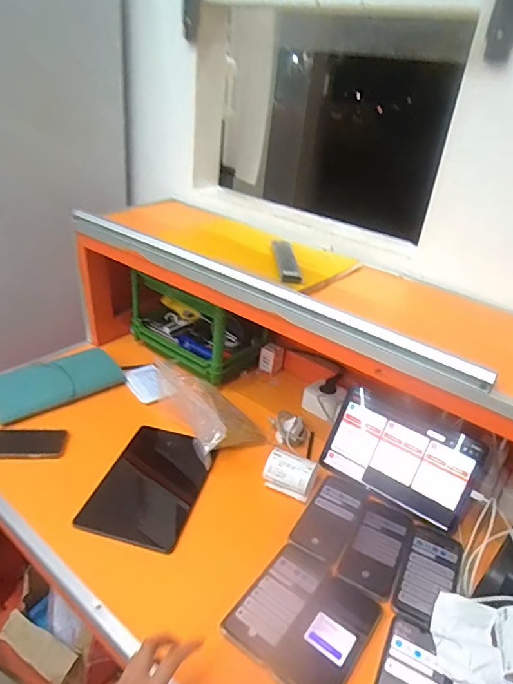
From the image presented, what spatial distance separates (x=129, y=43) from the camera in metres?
1.251

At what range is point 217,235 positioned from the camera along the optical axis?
4.301ft

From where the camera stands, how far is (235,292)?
3.006 feet

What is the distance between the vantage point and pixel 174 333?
1157 millimetres

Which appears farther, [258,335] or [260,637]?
[258,335]

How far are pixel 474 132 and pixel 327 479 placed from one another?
2.150ft

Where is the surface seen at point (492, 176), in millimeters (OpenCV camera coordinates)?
(403, -283, 830)

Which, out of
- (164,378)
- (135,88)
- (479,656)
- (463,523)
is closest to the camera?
(479,656)

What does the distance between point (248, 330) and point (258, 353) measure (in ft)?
0.213

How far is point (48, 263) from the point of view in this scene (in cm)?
144.7

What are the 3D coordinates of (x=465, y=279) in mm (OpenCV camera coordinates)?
(397, -118, 920)

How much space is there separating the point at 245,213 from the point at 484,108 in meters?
0.586

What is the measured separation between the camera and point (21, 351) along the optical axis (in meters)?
1.440

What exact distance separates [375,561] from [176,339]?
25.61 inches

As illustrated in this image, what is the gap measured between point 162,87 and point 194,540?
119.8cm

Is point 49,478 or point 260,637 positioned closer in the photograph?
point 260,637

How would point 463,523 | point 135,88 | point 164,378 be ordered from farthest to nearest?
point 135,88, point 164,378, point 463,523

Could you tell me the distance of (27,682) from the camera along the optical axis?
125.4 cm

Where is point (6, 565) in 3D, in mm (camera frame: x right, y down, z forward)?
(-677, 607, 1313)

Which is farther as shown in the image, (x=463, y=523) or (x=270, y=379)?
(x=270, y=379)

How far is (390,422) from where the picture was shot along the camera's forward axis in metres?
0.869

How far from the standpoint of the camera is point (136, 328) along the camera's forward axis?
3.906 ft

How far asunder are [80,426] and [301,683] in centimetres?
59.1
